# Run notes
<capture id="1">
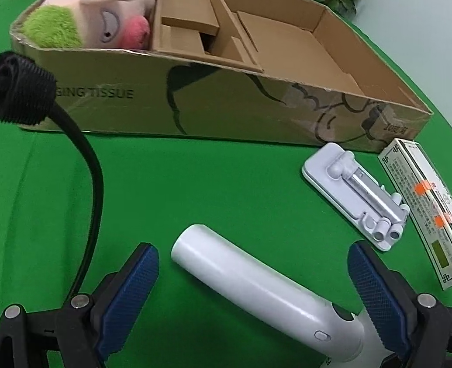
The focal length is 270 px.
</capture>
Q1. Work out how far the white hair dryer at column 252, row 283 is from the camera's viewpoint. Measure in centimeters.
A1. approximately 12.5 centimetres

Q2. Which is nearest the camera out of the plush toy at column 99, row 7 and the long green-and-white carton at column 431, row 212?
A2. the plush toy

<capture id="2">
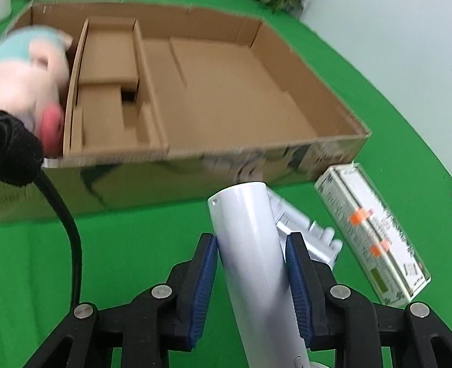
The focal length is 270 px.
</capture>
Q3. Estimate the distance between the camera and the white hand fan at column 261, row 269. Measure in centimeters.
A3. approximately 11.0 centimetres

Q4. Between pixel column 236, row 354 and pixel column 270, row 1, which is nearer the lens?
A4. pixel column 236, row 354

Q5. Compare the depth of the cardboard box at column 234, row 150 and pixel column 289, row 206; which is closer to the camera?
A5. the cardboard box at column 234, row 150

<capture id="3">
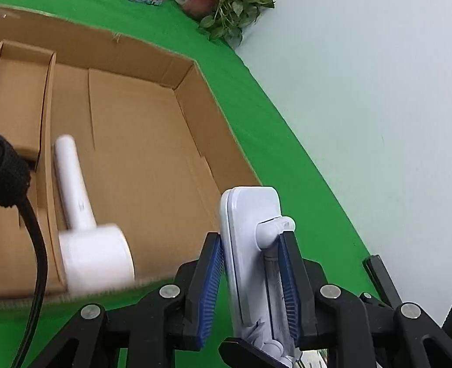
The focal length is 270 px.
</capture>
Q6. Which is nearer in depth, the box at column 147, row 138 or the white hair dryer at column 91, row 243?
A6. the white hair dryer

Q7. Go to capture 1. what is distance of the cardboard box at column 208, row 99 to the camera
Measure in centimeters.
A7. approximately 18.7 centimetres

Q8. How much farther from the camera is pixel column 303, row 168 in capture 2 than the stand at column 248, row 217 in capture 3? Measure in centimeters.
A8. 15.7 centimetres

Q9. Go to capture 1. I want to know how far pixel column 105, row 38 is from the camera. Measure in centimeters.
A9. approximately 16.5 centimetres

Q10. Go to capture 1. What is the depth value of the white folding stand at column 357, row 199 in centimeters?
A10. approximately 21.5 centimetres

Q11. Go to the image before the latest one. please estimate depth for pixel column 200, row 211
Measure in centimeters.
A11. approximately 25.4 centimetres

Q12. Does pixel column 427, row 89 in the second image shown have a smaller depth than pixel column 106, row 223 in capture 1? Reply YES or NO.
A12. NO

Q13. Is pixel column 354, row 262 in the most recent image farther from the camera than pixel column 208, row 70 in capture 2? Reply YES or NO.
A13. YES

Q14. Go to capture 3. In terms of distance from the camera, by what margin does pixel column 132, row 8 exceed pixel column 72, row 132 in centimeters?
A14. approximately 35.8 centimetres

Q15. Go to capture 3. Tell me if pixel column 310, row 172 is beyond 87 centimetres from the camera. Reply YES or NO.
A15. NO

